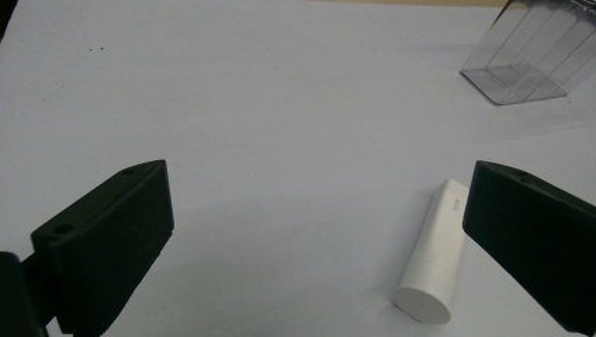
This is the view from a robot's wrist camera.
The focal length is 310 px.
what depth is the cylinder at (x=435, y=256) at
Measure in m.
0.157 metres
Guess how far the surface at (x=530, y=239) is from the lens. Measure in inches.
2.9 inches
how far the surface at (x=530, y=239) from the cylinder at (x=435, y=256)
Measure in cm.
8.9 centimetres
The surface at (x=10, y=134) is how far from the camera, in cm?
17.9 centimetres
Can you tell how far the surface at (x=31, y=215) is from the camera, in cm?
15.3 centimetres
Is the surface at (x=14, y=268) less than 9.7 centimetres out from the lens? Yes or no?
yes
